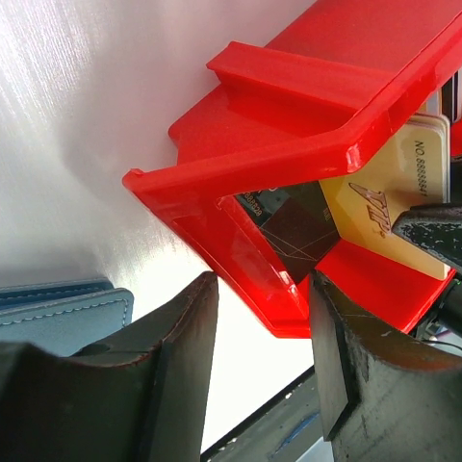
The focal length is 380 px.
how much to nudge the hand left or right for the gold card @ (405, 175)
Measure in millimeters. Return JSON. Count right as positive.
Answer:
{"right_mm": 48}
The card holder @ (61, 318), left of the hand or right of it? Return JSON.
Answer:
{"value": "left"}
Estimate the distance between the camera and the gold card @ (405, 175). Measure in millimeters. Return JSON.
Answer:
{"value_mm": 126}
